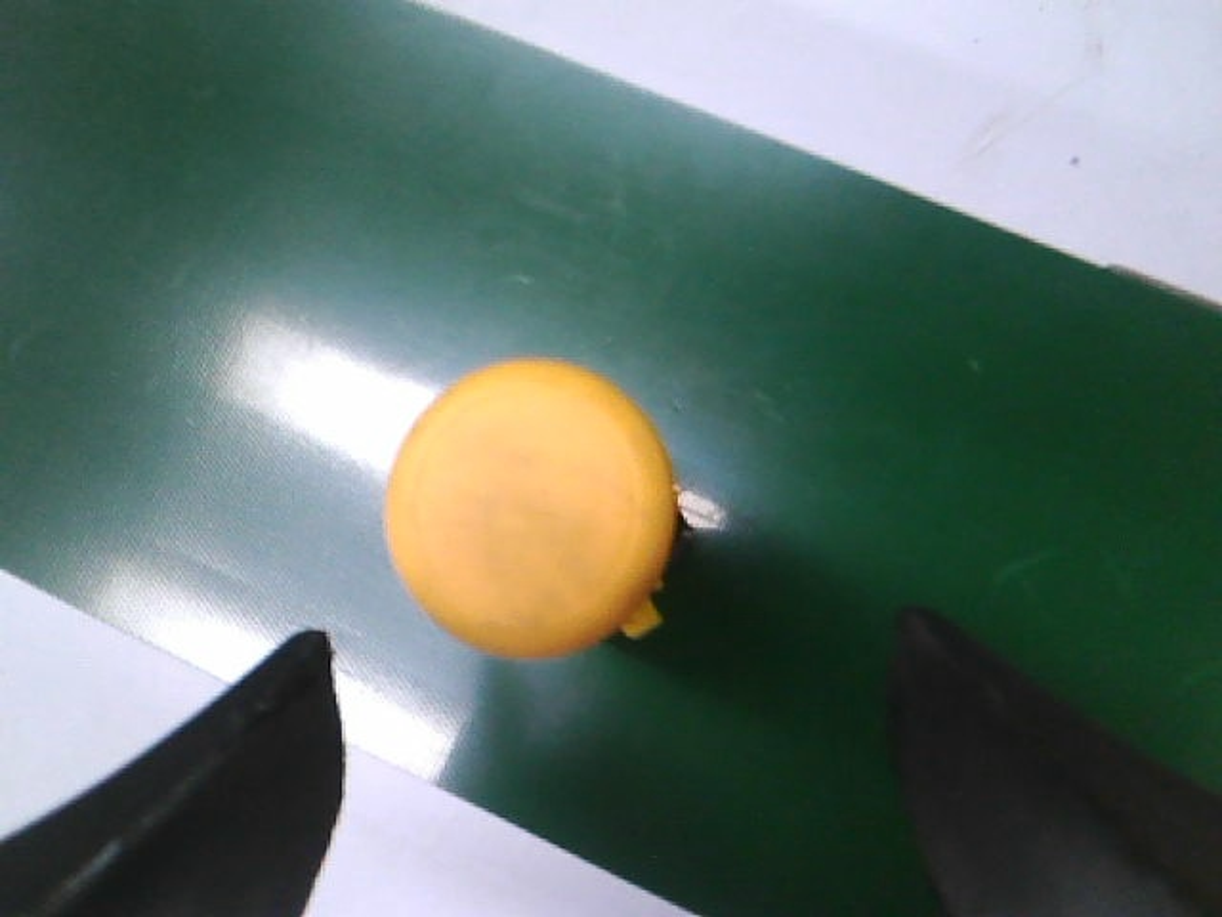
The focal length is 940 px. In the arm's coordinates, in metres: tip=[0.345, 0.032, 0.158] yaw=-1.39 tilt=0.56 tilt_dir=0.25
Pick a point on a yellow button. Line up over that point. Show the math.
Yellow button: at (531, 511)
Going straight down, the gripper lands at: (642, 670)
Offset right in the image: about -0.010 m
Offset up in the image: about 0.020 m
Image right, in the arm's axes = (cos(yaw), sin(yaw)) = (cos(-1.39), sin(-1.39)) = (0.180, -0.984)
Image up, in the arm's axes = (-sin(yaw), cos(yaw)) = (0.984, 0.180)
Move = offset right * image right + offset up * image up = -0.010 * (0.180, -0.984) + 0.020 * (0.984, 0.180) = (0.018, 0.013) m
Goal = tip + move = (0.345, 0.032) + (0.018, 0.013) = (0.363, 0.045) m
Length of the move = sqrt(0.018^2 + 0.013^2) = 0.022 m
Lined up already (within 0.02 m)? 0.022 >= 0.02, so no
